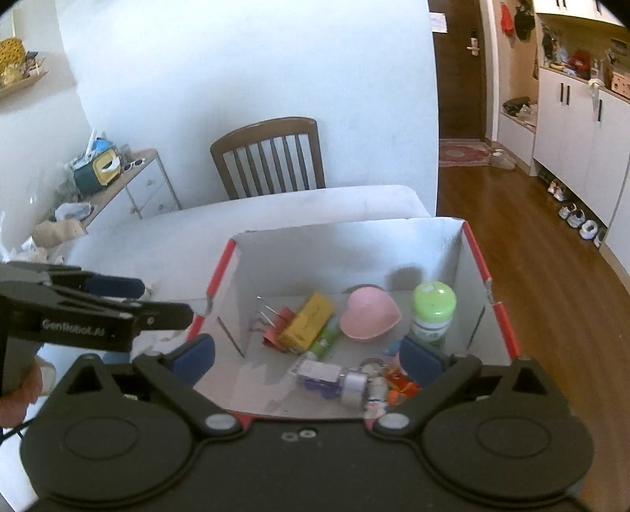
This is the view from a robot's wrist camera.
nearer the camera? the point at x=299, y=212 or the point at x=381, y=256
point at x=381, y=256
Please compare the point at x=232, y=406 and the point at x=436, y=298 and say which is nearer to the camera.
point at x=436, y=298
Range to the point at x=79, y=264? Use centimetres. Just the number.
63.0
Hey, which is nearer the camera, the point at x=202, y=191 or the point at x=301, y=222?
point at x=301, y=222
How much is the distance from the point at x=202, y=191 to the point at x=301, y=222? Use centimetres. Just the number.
100.8
